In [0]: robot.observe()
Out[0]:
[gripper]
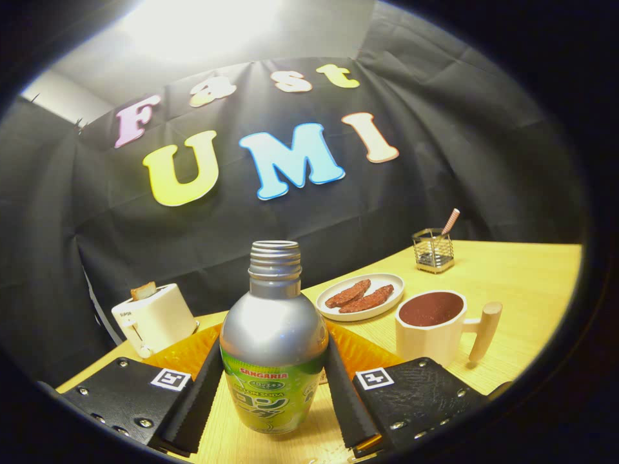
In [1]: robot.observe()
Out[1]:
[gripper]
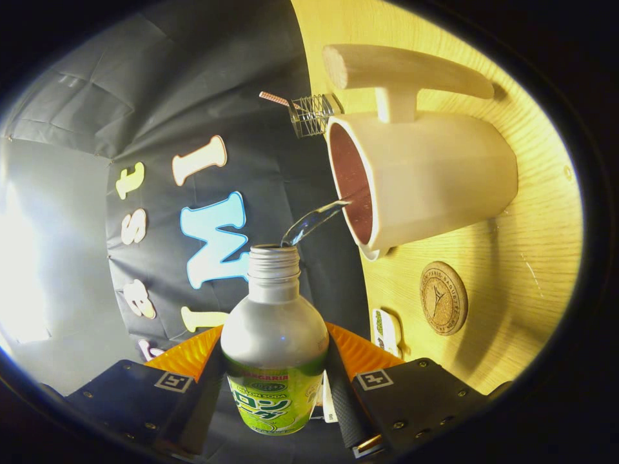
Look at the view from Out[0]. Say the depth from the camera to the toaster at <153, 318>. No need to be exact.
30 centimetres
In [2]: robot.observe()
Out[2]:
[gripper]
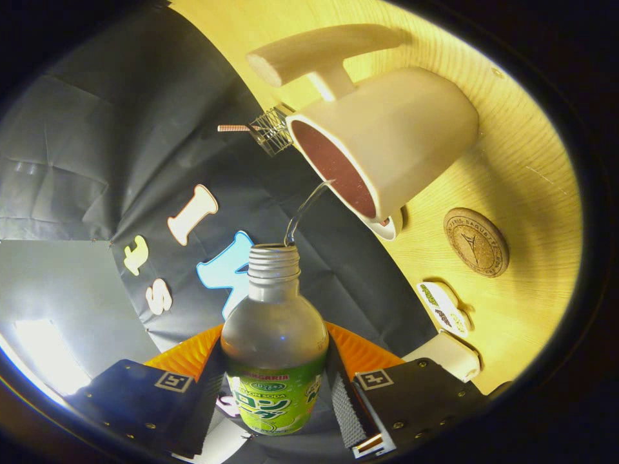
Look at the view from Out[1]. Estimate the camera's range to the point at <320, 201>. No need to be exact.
65 centimetres
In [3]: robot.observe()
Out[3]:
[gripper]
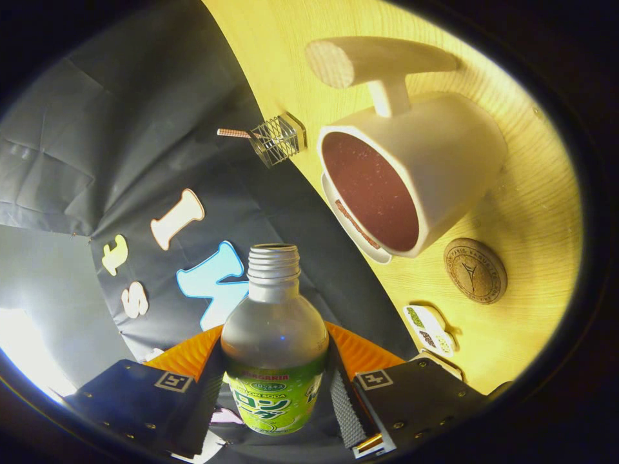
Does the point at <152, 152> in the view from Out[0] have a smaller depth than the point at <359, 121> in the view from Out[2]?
No
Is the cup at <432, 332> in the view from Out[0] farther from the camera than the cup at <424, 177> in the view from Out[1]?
Yes
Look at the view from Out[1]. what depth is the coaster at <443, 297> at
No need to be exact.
18 centimetres
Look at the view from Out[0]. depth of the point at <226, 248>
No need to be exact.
66 centimetres
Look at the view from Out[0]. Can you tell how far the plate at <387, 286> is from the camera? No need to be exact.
45 centimetres
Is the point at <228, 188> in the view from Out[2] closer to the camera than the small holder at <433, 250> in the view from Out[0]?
No
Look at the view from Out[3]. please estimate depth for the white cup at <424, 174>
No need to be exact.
6 centimetres
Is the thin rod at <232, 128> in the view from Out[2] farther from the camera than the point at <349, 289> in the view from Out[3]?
No
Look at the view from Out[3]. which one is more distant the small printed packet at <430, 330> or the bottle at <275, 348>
The small printed packet
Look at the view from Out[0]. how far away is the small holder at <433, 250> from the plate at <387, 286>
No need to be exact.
16 centimetres
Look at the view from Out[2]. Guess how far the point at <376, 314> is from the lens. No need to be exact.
58 centimetres
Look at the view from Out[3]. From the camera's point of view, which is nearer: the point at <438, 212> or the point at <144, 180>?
The point at <438, 212>
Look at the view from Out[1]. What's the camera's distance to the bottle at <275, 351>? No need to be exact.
9 centimetres
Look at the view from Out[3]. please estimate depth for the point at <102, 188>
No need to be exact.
61 centimetres
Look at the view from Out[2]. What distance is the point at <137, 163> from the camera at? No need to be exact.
65 centimetres
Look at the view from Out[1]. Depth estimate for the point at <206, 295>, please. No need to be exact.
67 centimetres
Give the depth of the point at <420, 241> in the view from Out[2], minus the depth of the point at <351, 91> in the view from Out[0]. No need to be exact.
-52 centimetres
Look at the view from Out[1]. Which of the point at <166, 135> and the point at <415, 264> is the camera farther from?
The point at <166, 135>
